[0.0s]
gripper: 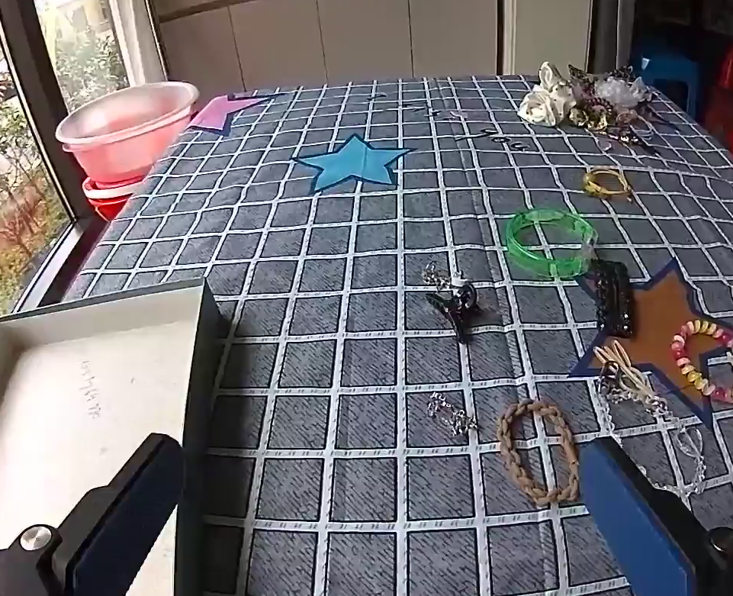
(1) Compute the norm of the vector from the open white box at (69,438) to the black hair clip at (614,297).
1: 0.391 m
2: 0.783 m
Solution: 1
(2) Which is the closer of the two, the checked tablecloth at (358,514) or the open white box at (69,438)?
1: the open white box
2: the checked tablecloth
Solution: 2
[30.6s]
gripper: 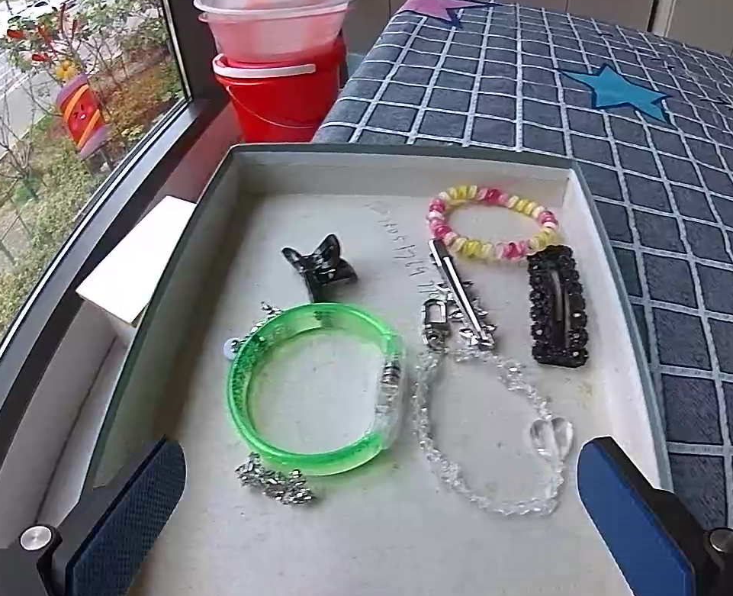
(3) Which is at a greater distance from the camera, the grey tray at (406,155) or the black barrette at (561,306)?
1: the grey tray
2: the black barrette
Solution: 1
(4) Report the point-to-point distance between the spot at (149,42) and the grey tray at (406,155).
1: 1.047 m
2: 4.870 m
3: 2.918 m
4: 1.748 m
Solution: 1
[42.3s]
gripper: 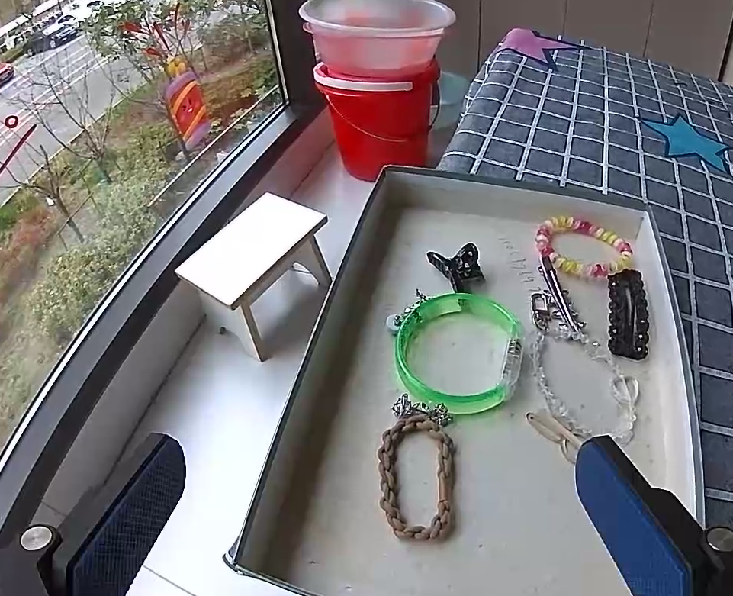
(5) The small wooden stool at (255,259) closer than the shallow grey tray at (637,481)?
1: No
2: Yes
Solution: 1
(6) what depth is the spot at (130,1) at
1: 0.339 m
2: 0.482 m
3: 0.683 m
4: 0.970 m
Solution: 3
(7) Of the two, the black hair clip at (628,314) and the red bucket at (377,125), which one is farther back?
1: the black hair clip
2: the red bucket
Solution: 2
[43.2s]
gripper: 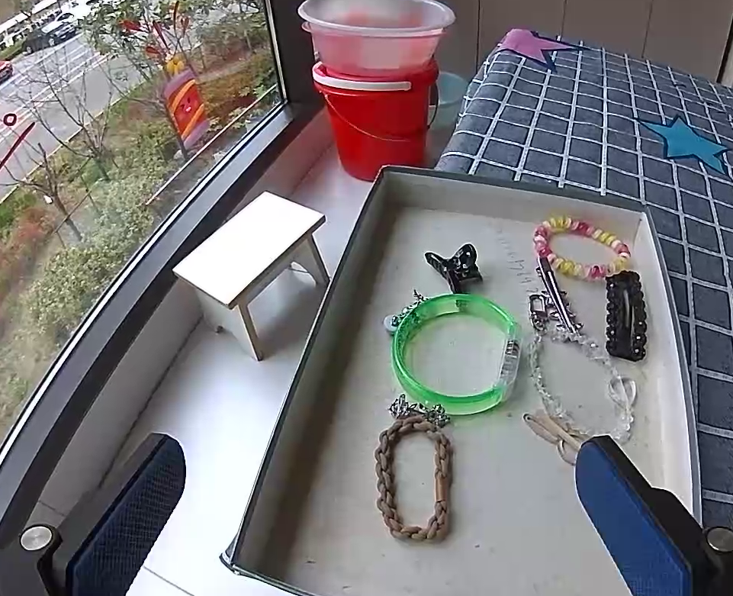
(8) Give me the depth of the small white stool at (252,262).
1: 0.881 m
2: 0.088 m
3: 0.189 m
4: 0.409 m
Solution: 1
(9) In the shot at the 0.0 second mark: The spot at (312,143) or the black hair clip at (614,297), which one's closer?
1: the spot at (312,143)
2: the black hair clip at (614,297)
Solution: 2
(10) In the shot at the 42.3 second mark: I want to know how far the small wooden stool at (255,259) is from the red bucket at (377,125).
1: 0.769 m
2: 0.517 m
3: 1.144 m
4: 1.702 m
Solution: 2
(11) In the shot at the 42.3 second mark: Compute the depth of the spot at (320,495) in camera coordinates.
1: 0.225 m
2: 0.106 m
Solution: 1
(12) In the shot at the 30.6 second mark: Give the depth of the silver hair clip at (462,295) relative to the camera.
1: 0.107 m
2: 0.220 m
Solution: 2
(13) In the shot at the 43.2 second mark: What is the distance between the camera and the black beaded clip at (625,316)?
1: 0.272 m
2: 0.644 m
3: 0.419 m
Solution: 1
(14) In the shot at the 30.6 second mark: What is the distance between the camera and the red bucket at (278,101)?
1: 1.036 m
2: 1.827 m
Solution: 1
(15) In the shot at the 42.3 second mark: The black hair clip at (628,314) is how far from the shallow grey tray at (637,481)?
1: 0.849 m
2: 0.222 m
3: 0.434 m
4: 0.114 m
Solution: 2
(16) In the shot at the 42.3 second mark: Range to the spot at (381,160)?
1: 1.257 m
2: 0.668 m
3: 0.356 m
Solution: 1
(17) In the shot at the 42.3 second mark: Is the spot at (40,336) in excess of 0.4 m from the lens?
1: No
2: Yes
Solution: 2
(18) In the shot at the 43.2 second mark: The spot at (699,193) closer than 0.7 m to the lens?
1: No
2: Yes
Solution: 2
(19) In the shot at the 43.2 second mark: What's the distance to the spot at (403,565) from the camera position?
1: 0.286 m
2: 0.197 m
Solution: 2
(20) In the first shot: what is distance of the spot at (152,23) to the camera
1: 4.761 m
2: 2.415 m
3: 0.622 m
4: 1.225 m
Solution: 4
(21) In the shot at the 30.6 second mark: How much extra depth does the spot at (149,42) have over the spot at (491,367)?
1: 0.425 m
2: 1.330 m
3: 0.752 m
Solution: 3
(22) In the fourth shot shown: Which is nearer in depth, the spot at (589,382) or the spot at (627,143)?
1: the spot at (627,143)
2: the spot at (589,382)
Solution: 2
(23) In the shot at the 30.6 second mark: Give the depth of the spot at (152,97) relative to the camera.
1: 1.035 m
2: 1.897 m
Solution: 1
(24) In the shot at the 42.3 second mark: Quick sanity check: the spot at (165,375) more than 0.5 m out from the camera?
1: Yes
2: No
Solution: 1
